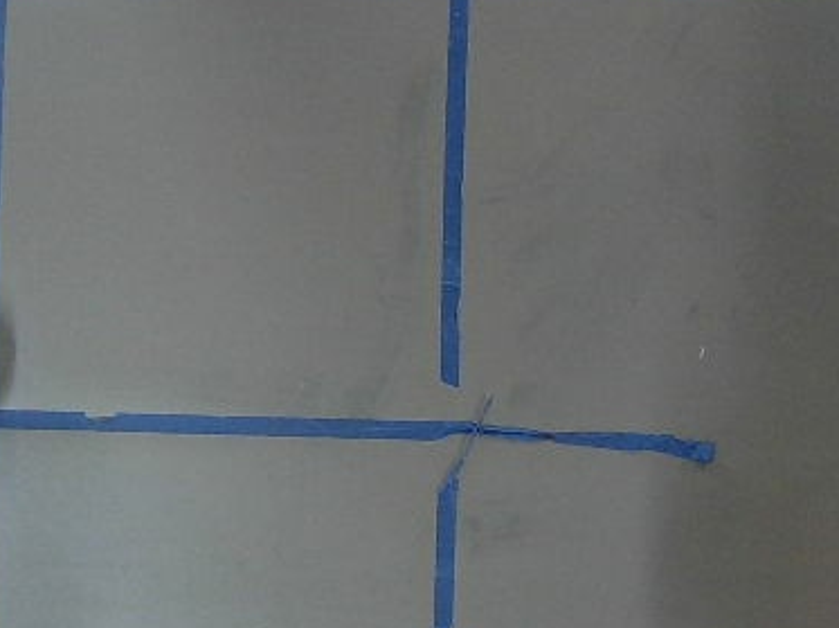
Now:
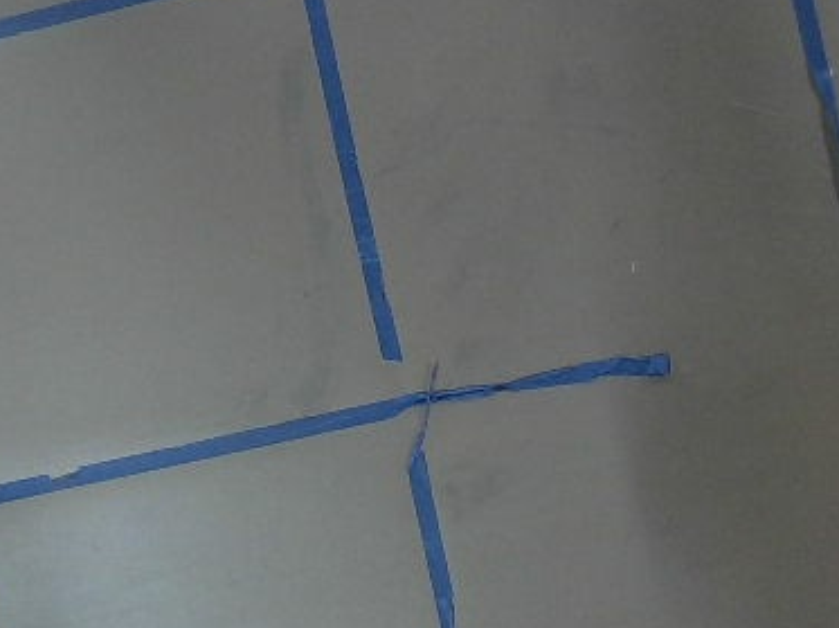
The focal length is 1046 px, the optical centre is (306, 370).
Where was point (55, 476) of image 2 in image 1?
[90, 415]
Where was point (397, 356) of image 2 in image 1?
[454, 382]
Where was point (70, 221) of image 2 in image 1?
[169, 172]
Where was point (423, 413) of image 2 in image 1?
[467, 442]
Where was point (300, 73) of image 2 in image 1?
[428, 86]
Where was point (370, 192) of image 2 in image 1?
[467, 217]
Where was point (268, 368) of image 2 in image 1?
[327, 362]
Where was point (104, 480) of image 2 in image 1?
[138, 432]
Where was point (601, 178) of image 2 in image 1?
[691, 260]
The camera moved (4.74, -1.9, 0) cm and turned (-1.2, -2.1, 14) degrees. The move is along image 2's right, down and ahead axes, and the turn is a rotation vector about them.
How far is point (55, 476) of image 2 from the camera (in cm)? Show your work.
In image 1: (90, 415)
Lens distortion: small
With the camera's turn undone = (90, 415) rotated by (1.2, 2.1, -14) degrees = (144, 439)
Disparity in x = 144 - 55 = 89 px
Pixels from centre = 144 - 306 = -162 px
Depth = (focal length * move right - pixels from centre * move ahead) / disparity = (1046 * 4.74 - (-162) * 0) / 89 = (4958.04 - 0) / 89 = 4958.04 / 89 = 55.7 cm
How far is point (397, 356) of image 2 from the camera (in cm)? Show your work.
In image 1: (454, 382)
Lens distortion: small
With the camera's turn undone = (454, 382) rotated by (1.2, 2.1, -14) degrees = (489, 319)
Disparity in x = 489 - 397 = 92 px
Pixels from centre = 489 - 306 = 183 px
Depth = (focal length * move right - pixels from centre * move ahead) / disparity = (1046 * 4.74 - 183 * 0) / 92 = (4958.04 - 0) / 92 = 4958.04 / 92 = 53.9 cm
